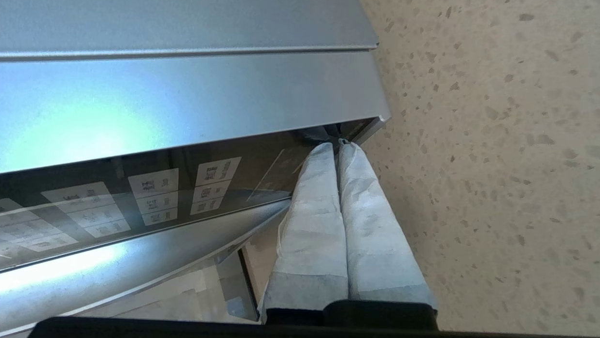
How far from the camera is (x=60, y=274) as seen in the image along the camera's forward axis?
0.161 meters

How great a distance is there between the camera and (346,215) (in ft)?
0.300

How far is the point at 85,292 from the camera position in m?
0.167

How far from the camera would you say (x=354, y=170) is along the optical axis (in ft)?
0.344

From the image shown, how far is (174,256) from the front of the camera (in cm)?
18.5

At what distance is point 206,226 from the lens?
0.192m

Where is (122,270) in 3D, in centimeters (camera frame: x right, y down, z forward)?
(-9.7, 5.6, 17.3)

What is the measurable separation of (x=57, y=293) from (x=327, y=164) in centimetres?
15.8

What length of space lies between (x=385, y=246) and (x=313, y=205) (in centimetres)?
2.4

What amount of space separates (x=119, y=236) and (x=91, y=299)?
3.8 cm

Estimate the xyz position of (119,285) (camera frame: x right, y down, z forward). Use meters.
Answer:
(-0.100, 0.064, 0.173)

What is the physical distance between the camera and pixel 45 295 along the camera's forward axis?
6.26 inches

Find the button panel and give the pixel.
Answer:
(152, 186)

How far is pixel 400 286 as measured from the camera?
0.244 feet

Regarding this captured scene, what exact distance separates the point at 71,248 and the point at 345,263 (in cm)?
15.1
